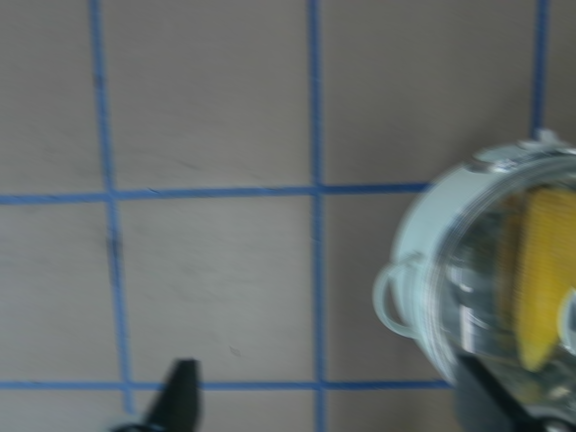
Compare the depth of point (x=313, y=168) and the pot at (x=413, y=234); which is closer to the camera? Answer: pot at (x=413, y=234)
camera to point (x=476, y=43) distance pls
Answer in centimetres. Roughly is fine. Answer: 45
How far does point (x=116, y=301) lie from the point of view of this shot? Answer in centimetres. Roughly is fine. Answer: 50
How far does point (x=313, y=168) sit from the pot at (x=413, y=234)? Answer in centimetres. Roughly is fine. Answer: 14
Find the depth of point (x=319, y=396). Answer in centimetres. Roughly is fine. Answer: 51
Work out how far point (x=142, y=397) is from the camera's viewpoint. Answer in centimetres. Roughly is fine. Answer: 52
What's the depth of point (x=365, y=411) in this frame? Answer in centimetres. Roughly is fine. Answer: 51
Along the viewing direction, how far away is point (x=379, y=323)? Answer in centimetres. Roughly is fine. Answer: 49
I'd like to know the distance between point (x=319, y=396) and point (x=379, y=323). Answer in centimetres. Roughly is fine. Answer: 12
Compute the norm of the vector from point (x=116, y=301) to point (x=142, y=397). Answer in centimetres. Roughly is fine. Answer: 13
